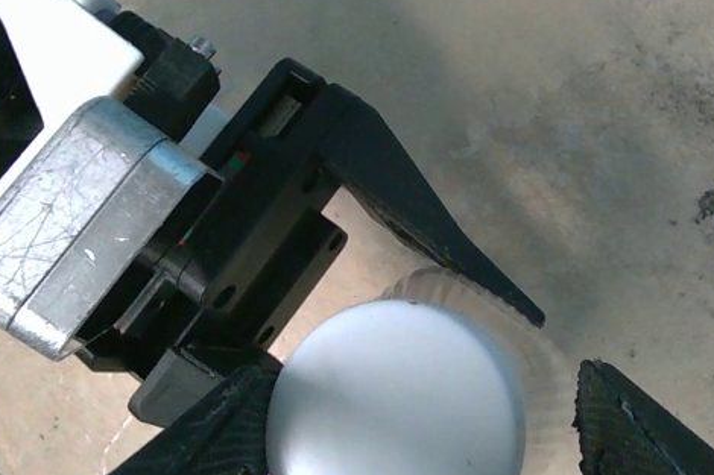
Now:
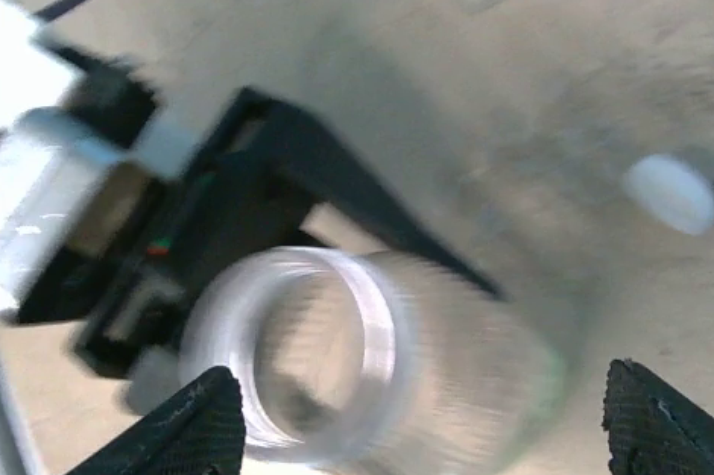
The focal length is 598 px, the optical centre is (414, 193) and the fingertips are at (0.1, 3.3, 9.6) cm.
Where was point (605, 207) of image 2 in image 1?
[594, 204]
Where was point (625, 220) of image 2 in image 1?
[612, 221]
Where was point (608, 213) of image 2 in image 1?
[596, 210]
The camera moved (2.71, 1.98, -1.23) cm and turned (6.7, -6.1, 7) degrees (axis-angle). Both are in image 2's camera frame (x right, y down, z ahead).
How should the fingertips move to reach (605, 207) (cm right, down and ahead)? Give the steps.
Match in image 1: (594, 204)
Lens distortion: small
With the camera's turn undone = (594, 204) rotated by (-6.7, 6.1, -7) degrees = (672, 249)
Parallax in x = 672 - 605 = 67 px
Pixels from centre = 672 - 414 = 258 px
Depth = (focal length * move right - pixels from centre * move ahead) / parallax = (598 * 2.71 - 258 * (-1.23)) / 67 = (1620.58 - (-317.34)) / 67 = 1937.92 / 67 = 28.9 cm
Right of the camera = (x - centre x) * depth / focal length = (605 - 414) * 28.9 / 598 = 9.2 cm
Down from the camera = (y - centre y) * depth / focal length = (207 - 193) * 28.9 / 598 = 0.7 cm
Offset = (right, down, depth) - fingertips = (9.2, 0.7, 28.9) - (0.1, 3.3, 9.6) = (9.1, -2.6, 19.3) cm
Between the fingers? no
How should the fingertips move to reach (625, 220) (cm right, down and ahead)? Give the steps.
Match in image 1: (612, 221)
Lens distortion: small
With the camera's turn undone = (612, 221) rotated by (-6.7, 6.1, -7) degrees = (694, 265)
Parallax in x = 694 - 625 = 69 px
Pixels from centre = 694 - 414 = 280 px
Depth = (focal length * move right - pixels from centre * move ahead) / parallax = (598 * 2.71 - 280 * (-1.23)) / 69 = (1620.58 - (-344.4)) / 69 = 1964.98 / 69 = 28.5 cm
Right of the camera = (x - centre x) * depth / focal length = (625 - 414) * 28.5 / 598 = 10.1 cm
Down from the camera = (y - centre y) * depth / focal length = (220 - 193) * 28.5 / 598 = 1.3 cm
Offset = (right, down, depth) - fingertips = (10.1, 1.3, 28.5) - (0.1, 3.3, 9.6) = (10.0, -2.0, 18.9) cm
Between the fingers? no
